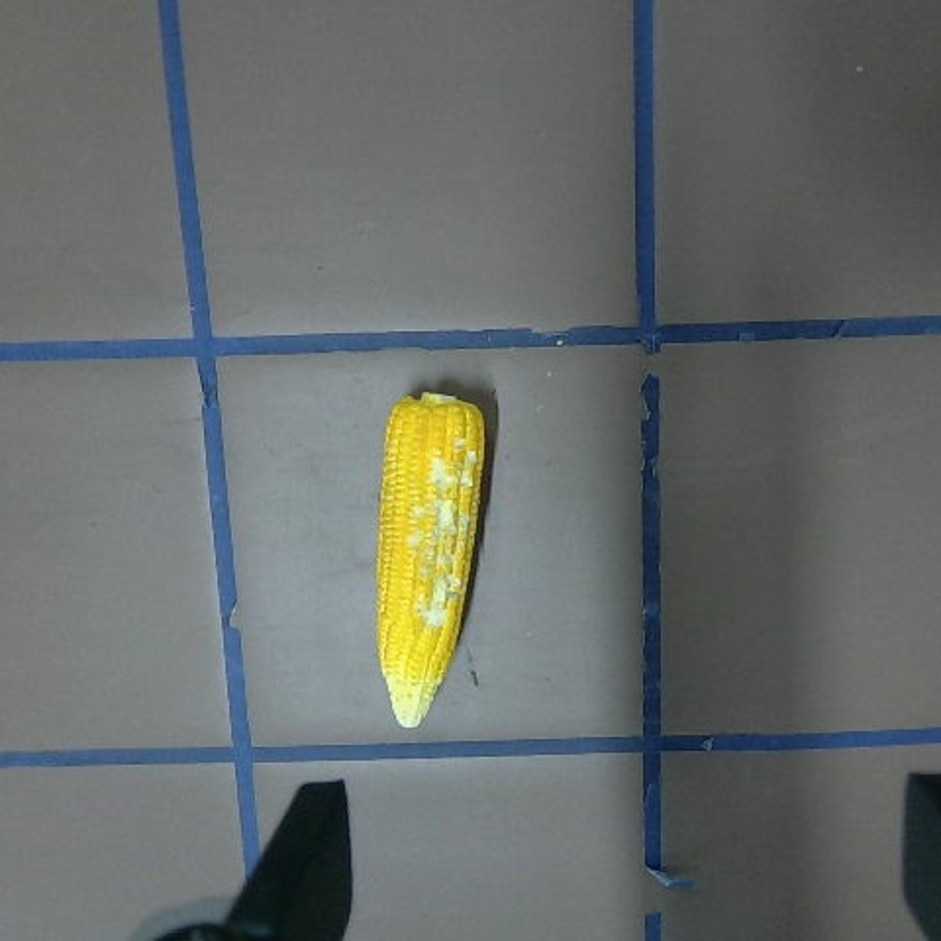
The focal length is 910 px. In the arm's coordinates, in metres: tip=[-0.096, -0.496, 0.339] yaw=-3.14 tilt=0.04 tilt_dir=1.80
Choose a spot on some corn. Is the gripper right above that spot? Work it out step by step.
Corn: pixel (432, 475)
Where the gripper would land: (570, 484)
Gap right in the picture ≈ -0.071 m
Gap up in the picture ≈ 0.013 m
Picture right, in the arm's axes = (cos(yaw), sin(yaw)) = (cos(-3.14), sin(-3.14)) = (-1.000, -0.002)
Picture up, in the arm's axes = (-sin(yaw), cos(yaw)) = (0.002, -1.000)
Move = gap right · picture right + gap up · picture up = -0.071 · (-1.000, -0.002) + 0.013 · (0.002, -1.000) = (0.071, -0.013) m
New position = tip + move = (-0.096, -0.496) + (0.071, -0.013) = (-0.025, -0.509) m
Length of the move = √(0.071² + (-0.013)²) = 0.072 m
Lined up (within 0.02 m)? 0.072 ≥ 0.02, so no
